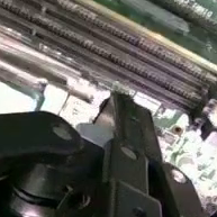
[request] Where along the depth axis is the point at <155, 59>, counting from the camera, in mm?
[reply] It's roughly 176 mm from the lens.
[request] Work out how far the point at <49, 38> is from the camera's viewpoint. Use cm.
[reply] 17.5 cm or so.
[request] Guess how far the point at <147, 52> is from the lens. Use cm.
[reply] 17.6 cm or so.
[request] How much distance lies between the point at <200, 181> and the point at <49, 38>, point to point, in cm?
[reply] Somewhere around 9.8 cm.
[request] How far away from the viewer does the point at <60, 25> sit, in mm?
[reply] I'd say 172 mm.
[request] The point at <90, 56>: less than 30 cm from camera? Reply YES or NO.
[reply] YES
